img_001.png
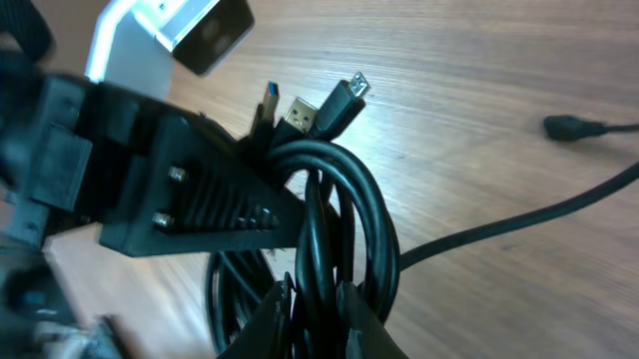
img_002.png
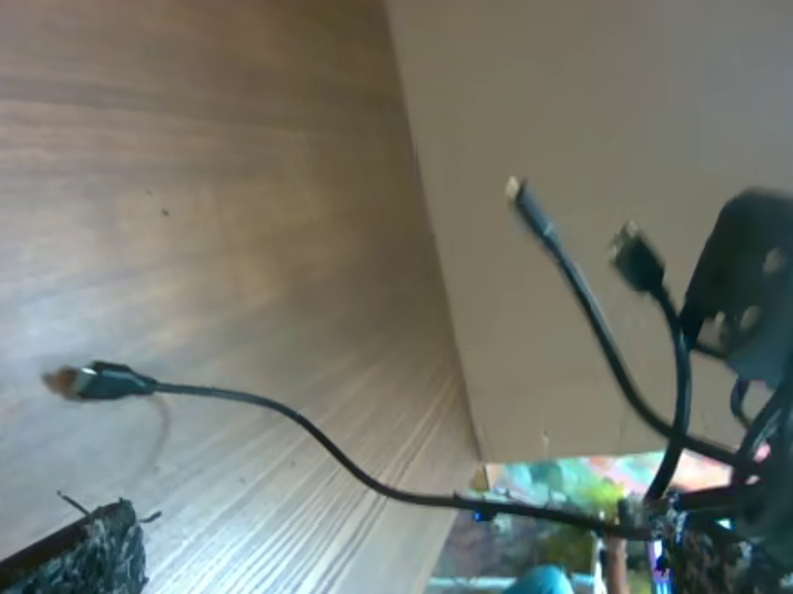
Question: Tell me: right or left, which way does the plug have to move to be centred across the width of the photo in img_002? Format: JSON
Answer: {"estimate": "right"}

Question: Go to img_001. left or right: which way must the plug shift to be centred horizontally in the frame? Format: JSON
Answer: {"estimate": "left"}

